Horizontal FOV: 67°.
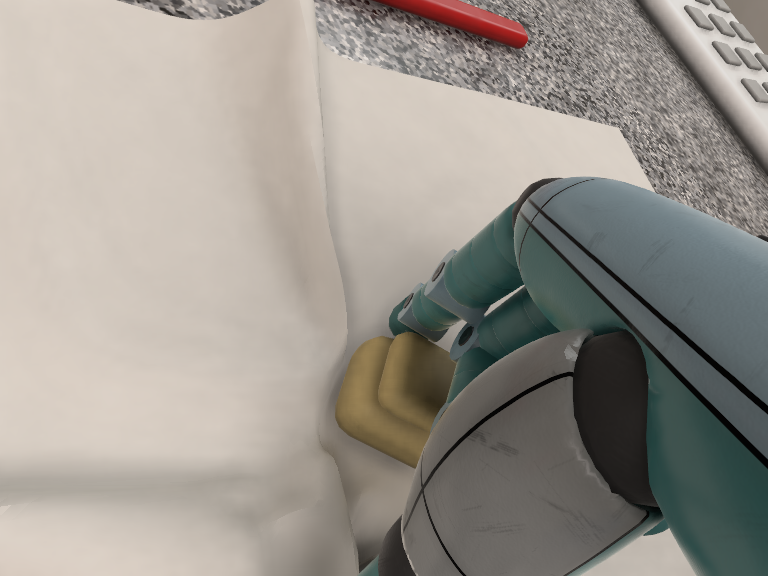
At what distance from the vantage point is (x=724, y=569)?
0.063 metres

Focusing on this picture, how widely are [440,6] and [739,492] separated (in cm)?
41.4

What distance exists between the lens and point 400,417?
0.661 feet

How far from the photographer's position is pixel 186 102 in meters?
0.260

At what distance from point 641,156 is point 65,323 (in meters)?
0.474

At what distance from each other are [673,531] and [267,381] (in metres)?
0.156

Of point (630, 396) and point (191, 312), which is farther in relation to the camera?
point (191, 312)

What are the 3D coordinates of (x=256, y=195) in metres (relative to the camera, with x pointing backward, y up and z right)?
(-0.254, 0.040, -0.056)

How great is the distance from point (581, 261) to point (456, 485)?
4.5cm

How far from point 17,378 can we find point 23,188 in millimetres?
68

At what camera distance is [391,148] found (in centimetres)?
32.2

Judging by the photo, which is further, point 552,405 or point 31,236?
point 31,236

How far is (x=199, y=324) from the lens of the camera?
0.210 m

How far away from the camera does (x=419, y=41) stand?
1.307 ft

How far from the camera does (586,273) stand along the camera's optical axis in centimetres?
10.1

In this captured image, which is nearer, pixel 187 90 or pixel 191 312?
pixel 191 312

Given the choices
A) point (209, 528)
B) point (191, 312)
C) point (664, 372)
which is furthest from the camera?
point (191, 312)

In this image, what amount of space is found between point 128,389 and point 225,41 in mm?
183

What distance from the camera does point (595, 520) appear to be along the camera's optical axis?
3.32 inches

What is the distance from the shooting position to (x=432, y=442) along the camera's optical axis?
0.342 ft

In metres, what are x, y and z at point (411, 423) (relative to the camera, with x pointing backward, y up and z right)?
(-0.203, -0.047, 0.010)

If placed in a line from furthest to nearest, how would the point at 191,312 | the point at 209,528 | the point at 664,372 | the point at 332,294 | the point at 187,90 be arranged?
1. the point at 187,90
2. the point at 332,294
3. the point at 191,312
4. the point at 209,528
5. the point at 664,372

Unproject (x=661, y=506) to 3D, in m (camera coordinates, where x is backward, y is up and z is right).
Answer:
(-0.074, -0.028, 0.036)
